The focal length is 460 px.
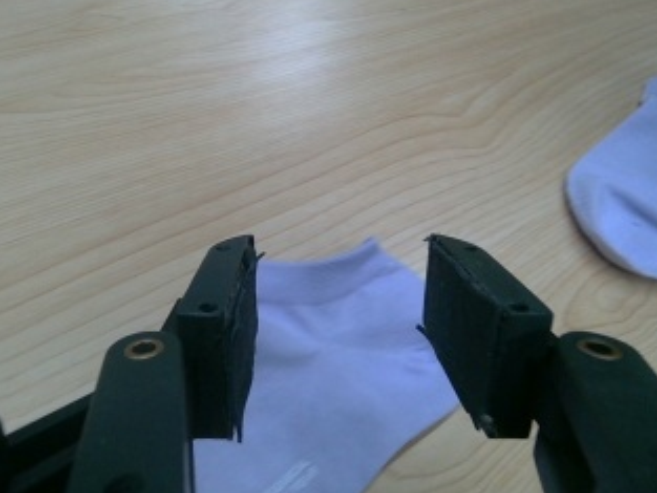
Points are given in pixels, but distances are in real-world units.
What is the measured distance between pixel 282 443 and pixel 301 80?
0.192m

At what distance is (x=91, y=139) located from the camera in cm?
21.4

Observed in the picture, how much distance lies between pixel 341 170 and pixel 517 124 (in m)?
0.110

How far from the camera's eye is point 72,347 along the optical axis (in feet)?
0.532

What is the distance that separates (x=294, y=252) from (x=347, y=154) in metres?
0.065

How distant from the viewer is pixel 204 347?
2.84 inches

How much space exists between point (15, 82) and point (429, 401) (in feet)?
0.834

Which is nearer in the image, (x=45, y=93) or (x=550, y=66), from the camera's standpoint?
(x=45, y=93)

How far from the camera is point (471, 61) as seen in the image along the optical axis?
28.8 centimetres

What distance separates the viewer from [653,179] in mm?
250

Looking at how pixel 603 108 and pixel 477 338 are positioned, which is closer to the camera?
pixel 477 338

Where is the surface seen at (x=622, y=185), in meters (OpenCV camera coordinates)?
(0.149, -0.031, 0.242)

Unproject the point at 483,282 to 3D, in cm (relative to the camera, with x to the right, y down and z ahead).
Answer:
(2.8, 0.6, 8.4)

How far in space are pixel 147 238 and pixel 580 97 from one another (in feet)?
0.856

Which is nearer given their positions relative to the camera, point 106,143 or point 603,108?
point 106,143

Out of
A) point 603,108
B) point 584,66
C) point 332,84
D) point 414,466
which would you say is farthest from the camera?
point 584,66

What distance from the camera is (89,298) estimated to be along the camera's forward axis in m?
0.173

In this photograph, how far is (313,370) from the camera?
16.6cm

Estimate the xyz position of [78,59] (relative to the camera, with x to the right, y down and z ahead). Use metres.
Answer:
(-0.140, -0.104, 0.243)

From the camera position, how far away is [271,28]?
0.280m

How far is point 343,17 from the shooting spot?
0.296m

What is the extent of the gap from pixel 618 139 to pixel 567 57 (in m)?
0.074

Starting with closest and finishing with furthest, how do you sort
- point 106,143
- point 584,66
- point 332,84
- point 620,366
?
point 620,366 → point 106,143 → point 332,84 → point 584,66
